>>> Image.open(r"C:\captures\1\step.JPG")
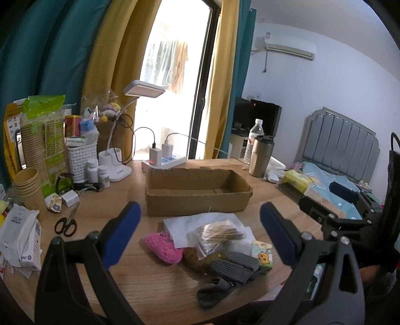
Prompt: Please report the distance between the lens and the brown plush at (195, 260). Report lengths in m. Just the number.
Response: 0.213

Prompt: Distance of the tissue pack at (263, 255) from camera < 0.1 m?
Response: No

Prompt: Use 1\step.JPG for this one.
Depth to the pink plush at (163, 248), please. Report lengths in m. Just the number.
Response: 0.225

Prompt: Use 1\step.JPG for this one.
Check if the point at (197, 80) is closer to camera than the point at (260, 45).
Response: Yes

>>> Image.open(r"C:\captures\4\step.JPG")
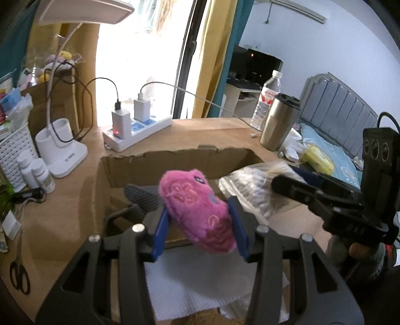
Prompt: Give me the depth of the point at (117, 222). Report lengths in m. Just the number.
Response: 0.179

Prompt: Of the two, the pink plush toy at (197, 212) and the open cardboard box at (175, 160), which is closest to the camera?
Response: pink plush toy

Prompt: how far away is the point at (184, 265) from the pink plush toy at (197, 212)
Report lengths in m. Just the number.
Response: 0.115

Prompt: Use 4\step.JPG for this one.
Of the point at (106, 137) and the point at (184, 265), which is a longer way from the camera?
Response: point at (106, 137)

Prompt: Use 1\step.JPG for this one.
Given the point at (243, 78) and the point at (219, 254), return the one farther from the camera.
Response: point at (243, 78)

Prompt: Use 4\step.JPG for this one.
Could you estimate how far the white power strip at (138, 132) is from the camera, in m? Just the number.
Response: 0.322

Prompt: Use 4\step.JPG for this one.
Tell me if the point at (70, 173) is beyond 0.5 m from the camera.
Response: No

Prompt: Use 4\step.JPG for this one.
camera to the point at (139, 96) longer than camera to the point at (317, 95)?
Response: No

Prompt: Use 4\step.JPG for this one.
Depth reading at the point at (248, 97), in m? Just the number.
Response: 1.376

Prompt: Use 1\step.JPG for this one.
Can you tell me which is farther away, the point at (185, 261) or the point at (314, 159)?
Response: point at (314, 159)

